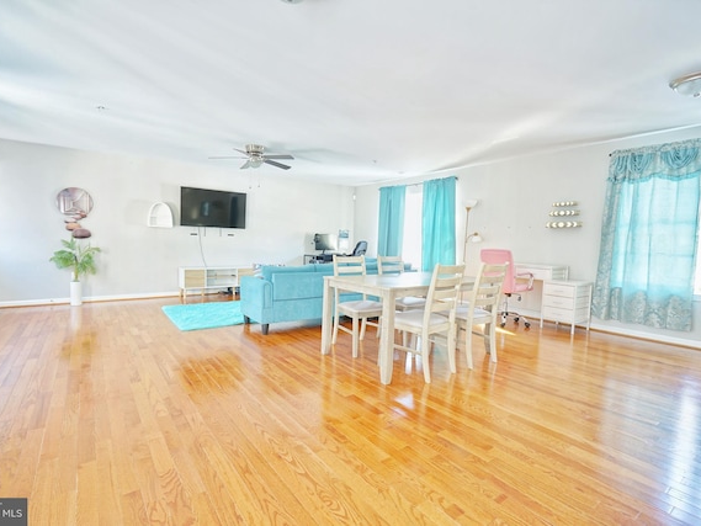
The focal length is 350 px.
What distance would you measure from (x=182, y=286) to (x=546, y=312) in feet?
19.1

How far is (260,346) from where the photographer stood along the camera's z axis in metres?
3.60

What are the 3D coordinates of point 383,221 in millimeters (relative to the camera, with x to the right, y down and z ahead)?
(747, -957, 7984)

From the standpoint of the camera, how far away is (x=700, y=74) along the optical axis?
276 cm

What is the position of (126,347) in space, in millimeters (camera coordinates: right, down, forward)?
(-2248, 851, 3388)

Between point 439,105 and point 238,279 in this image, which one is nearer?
point 439,105

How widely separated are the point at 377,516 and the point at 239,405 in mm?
1238

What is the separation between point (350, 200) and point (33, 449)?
7856 millimetres

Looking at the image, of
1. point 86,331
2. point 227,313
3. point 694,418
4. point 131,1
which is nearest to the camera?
point 131,1

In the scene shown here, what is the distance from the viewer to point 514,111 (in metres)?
3.58

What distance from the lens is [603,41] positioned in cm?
233

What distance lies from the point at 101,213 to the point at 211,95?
3901mm

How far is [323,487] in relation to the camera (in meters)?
1.59

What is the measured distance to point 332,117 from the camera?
153 inches

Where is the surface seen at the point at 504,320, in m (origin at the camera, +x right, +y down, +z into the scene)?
(2.24, 0.85, 5.18)

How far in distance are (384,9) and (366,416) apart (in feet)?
8.11

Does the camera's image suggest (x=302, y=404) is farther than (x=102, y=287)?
No

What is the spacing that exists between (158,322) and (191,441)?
3079mm

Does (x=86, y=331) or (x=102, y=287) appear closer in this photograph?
(x=86, y=331)

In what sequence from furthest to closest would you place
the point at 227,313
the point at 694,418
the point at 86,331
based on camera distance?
the point at 227,313
the point at 86,331
the point at 694,418

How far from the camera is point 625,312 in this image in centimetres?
454

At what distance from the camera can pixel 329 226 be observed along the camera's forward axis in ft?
28.7

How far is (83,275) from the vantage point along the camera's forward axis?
559cm
